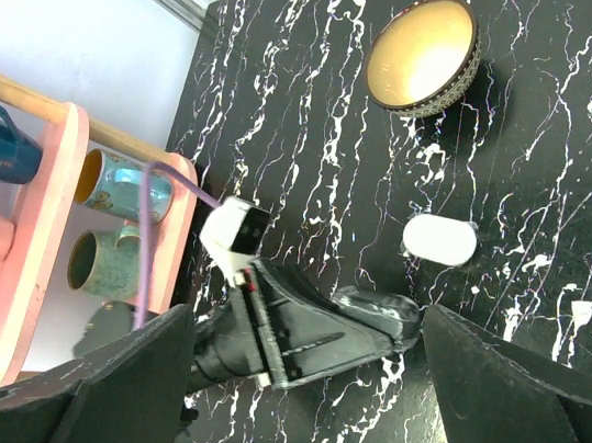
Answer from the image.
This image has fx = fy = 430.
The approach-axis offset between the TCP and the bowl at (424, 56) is 0.344 m.
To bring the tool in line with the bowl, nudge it right.
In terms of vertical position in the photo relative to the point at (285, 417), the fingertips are further up.
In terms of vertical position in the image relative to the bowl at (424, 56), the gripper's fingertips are further down.
